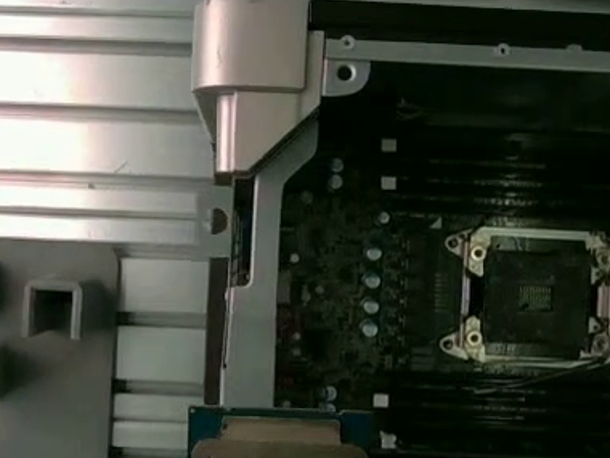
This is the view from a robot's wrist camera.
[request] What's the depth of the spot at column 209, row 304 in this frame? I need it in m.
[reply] 0.353
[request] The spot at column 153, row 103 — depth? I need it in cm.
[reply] 36.9
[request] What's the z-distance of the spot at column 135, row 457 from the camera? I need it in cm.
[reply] 36.3
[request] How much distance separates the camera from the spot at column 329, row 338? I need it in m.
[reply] 0.353
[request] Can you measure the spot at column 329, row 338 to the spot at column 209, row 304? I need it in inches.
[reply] 2.7
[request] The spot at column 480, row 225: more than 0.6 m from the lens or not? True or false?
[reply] false
